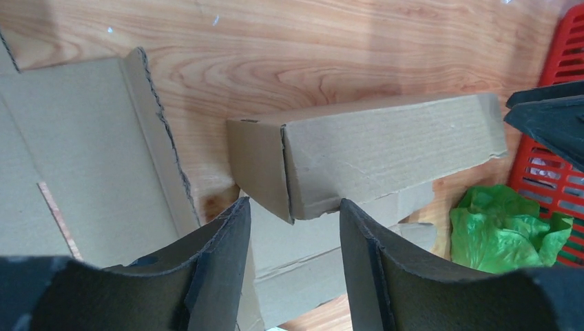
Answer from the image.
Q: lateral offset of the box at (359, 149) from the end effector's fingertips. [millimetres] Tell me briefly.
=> Approximately 34 millimetres to the right.
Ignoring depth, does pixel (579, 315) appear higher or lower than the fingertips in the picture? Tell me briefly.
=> In the picture, pixel (579, 315) appears lower than the fingertips.
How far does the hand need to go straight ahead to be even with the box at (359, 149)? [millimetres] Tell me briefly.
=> 27 millimetres in the pointing direction.
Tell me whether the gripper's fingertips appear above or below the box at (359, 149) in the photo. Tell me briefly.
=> The gripper's fingertips appear below the box at (359, 149) in the photo.
